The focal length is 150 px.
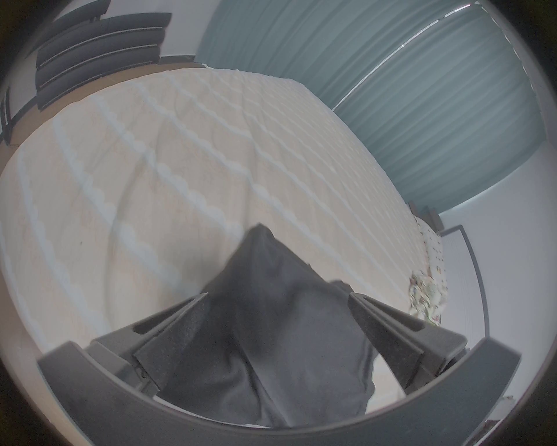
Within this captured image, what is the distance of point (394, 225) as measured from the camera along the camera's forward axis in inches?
21.91

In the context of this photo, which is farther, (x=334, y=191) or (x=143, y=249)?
(x=334, y=191)

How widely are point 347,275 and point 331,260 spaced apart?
0.167 ft

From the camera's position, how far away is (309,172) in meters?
0.301

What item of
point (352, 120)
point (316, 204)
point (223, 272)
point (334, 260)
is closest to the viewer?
point (223, 272)

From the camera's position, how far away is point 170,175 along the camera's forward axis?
0.145 metres

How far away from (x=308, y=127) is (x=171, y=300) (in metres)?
0.529

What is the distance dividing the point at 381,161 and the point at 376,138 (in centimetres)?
23.6

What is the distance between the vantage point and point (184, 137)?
17.4 centimetres

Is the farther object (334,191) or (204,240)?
(334,191)

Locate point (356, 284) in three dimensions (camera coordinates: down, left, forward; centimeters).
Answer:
(11.4, -14.9, 25.1)

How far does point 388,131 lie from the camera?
1.028 meters

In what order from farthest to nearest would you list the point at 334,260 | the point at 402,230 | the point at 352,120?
the point at 352,120, the point at 402,230, the point at 334,260

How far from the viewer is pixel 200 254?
0.444ft

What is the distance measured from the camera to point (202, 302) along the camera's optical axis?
0.081 meters

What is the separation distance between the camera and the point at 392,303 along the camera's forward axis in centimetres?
31.2

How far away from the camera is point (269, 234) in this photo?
0.589ft

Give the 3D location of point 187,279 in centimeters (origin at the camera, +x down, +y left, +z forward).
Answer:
(5.1, 8.2, 12.0)

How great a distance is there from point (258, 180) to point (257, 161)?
3.9 cm

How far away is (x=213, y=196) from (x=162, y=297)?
11.7cm

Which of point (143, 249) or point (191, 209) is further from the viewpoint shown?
point (191, 209)

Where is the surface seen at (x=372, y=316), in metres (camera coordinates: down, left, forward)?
(0.047, -0.048, 0.061)

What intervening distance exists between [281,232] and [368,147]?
4.950 feet
